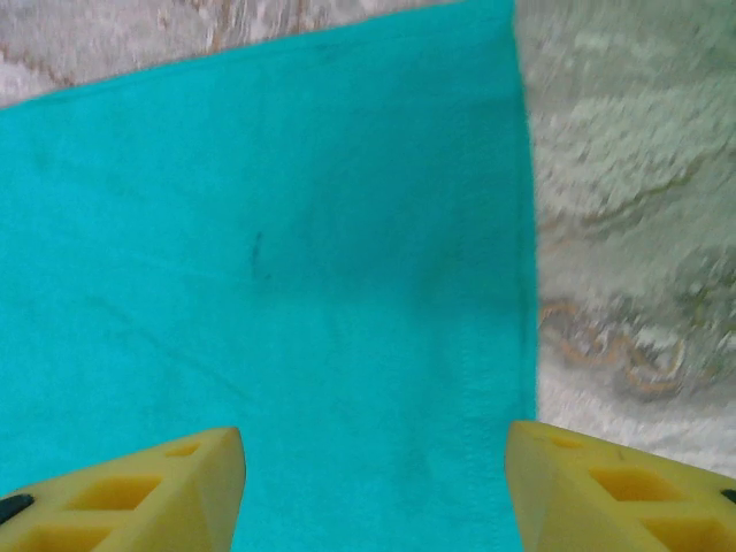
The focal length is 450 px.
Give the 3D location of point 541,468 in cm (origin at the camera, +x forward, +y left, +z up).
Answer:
(7.7, -2.9, -3.3)

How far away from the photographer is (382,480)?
155 mm

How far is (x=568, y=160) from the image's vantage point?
0.142 metres

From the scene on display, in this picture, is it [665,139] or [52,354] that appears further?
[52,354]

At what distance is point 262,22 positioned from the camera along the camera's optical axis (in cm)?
15.1

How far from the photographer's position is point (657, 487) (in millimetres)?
69

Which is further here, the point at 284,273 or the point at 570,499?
the point at 284,273

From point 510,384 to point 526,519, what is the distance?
0.067 metres

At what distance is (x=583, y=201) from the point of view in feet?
0.467

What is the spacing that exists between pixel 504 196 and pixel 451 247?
24mm

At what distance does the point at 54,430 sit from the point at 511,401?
6.52 inches

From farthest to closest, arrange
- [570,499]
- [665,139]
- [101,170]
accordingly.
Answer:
[101,170] > [665,139] > [570,499]

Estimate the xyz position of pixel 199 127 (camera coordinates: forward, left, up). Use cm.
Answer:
(15.5, 5.9, 5.2)

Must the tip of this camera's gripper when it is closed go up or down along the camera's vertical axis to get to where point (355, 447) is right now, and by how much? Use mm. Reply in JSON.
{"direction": "down", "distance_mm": 24}

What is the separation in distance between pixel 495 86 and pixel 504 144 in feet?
0.061

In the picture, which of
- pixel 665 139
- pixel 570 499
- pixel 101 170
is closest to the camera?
pixel 570 499

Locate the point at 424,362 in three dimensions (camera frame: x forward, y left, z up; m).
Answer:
(0.151, -0.019, -0.029)

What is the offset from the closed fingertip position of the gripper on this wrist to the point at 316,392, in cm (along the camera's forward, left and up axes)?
(6.2, 1.9, -0.5)

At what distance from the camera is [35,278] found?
16.4 cm

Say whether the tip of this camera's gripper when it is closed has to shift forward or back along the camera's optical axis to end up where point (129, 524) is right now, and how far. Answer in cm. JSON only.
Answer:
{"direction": "back", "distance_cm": 3.5}

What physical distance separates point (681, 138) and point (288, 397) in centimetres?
15.3

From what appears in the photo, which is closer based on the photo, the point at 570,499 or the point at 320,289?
the point at 570,499

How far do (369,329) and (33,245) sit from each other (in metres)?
0.127

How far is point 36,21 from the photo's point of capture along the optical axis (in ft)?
0.527

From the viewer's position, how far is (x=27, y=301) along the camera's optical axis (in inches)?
6.47

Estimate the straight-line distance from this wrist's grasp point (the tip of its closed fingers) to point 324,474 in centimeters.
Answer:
7.4

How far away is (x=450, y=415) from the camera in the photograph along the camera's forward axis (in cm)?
15.1
